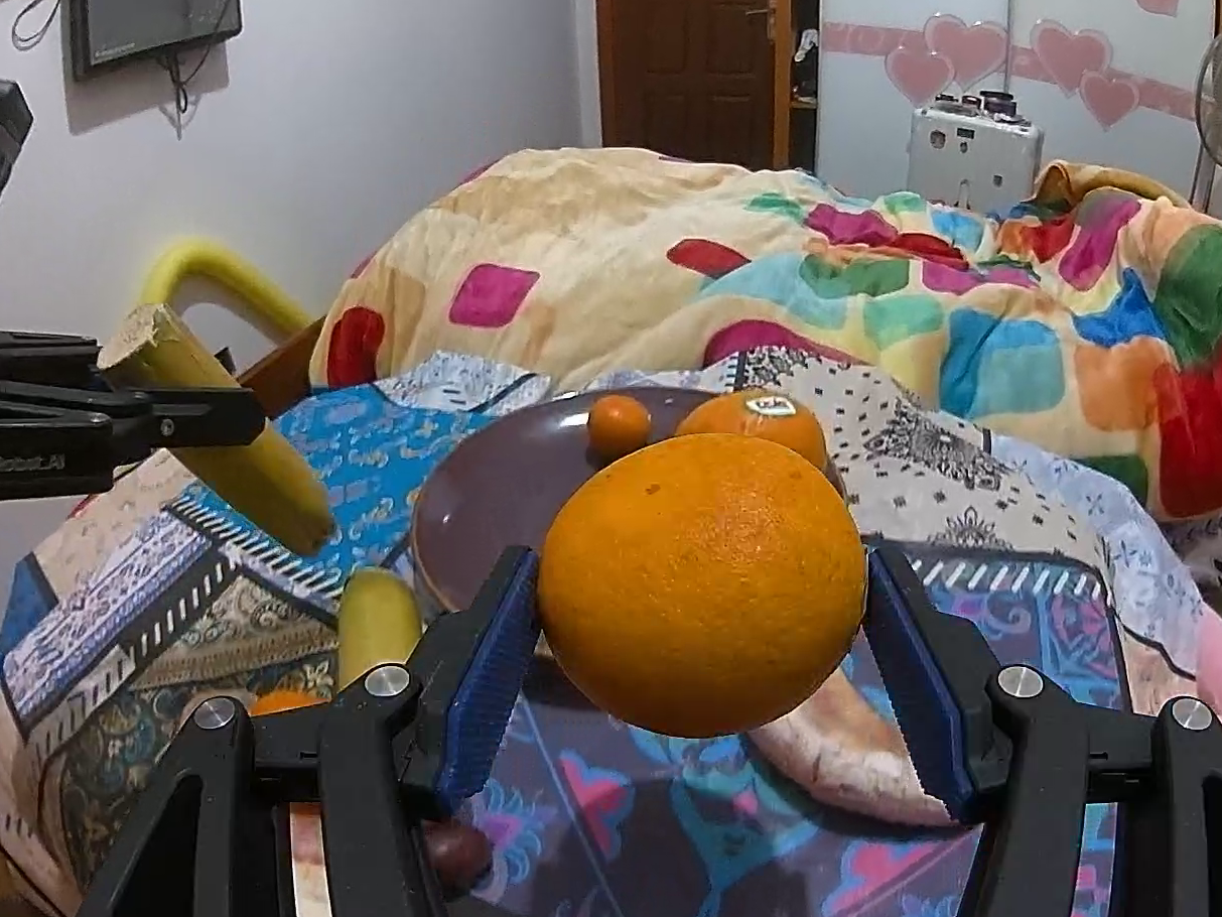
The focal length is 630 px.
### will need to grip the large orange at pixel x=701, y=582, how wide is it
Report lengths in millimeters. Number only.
55

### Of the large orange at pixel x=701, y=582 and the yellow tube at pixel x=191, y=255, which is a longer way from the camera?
yellow tube

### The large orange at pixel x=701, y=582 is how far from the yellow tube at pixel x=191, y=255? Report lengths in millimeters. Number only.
1352

